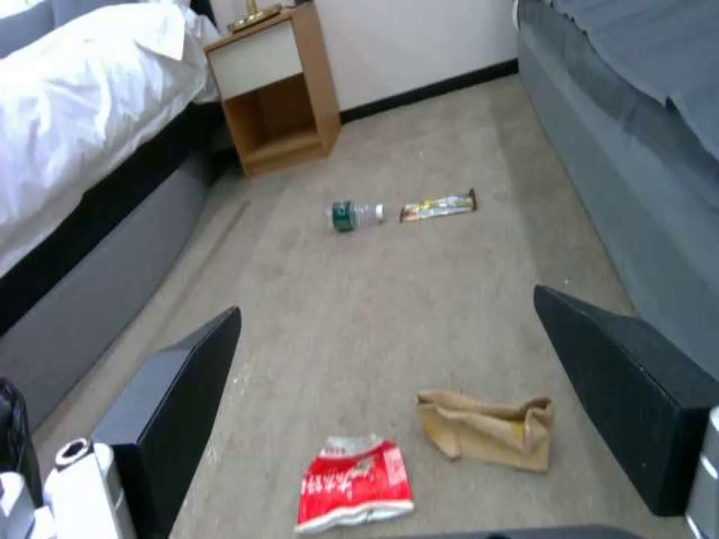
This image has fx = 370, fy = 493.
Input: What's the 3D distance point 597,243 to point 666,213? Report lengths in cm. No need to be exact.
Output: 35cm.
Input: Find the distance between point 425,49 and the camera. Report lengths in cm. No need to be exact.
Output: 161cm.
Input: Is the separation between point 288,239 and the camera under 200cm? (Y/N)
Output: Y.
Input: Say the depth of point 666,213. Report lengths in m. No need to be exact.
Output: 0.42m.
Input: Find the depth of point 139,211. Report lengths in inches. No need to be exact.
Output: 45in.
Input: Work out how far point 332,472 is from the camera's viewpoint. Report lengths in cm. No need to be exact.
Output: 54cm.
